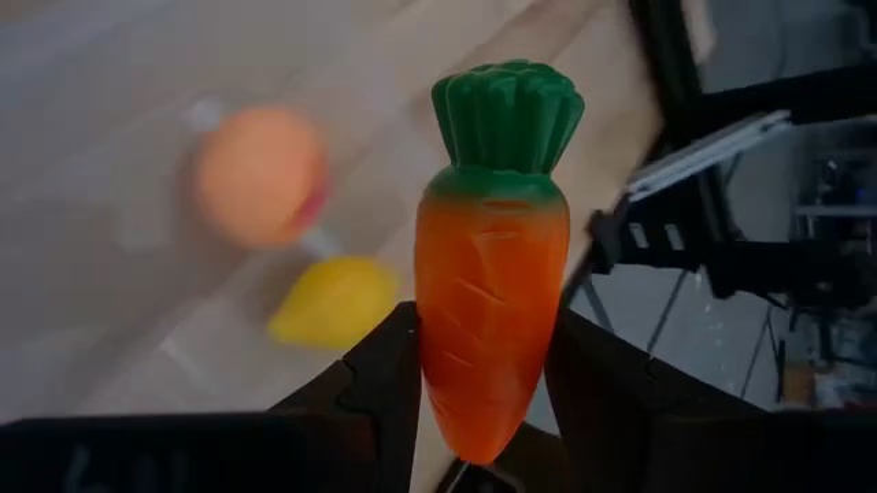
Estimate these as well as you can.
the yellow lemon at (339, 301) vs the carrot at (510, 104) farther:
yellow lemon
